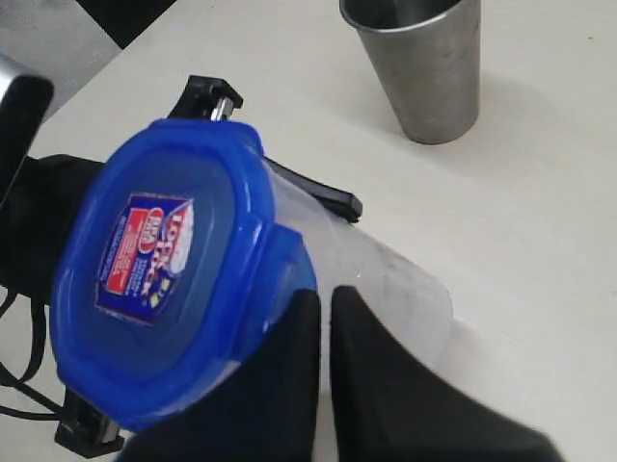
**What's the spatial distance between the lid seen at [164, 279] and the steel cup seen at [424, 67]? I need it in m. Just the number.**
0.226

**How long would a straight line from the point at [220, 297] to the point at [475, 316] be? I need it in m. Just the number.**
0.221

**Which is closest to the camera between the lid seen at [164, 279] and the steel cup seen at [424, 67]?**
lid

**The point at [240, 89]: how much farther than the point at [220, 297]? I need it in m. Just the number.**
0.371

**Straight-line distance, the point at [523, 59] to the point at [240, 89]? I need it in m. Just the number.**
0.263

**Would you say the point at [488, 188] lies more than 0.2 m from where the camera is? (Y/N)**
Y

**How far is the point at [244, 237] from where the picture was taken? I need it in m. Just the number.**
0.119

